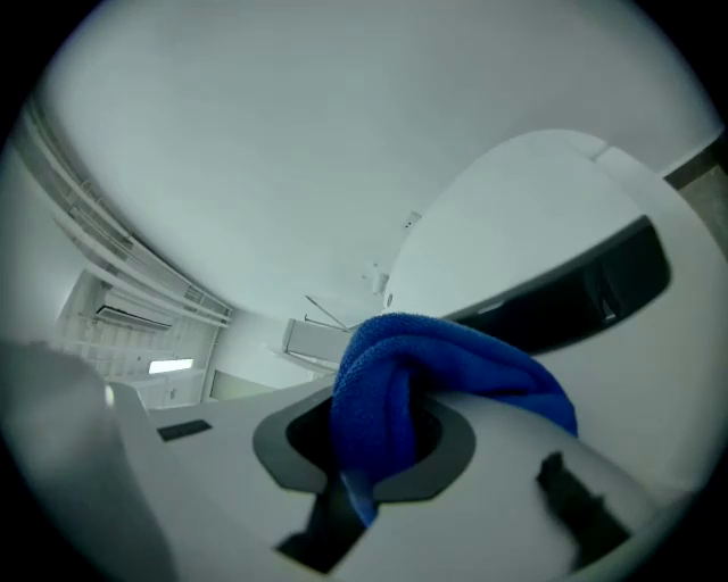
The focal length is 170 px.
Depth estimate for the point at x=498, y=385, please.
0.075 metres

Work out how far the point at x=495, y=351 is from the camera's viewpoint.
0.074 metres

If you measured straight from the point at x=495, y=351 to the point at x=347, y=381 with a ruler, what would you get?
0.077 metres

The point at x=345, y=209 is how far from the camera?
0.492 metres

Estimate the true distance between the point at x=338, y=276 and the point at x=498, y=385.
0.901 metres

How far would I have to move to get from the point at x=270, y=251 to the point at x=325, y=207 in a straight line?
0.493 metres

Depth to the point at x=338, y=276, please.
0.934 metres

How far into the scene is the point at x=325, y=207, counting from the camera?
0.495 metres

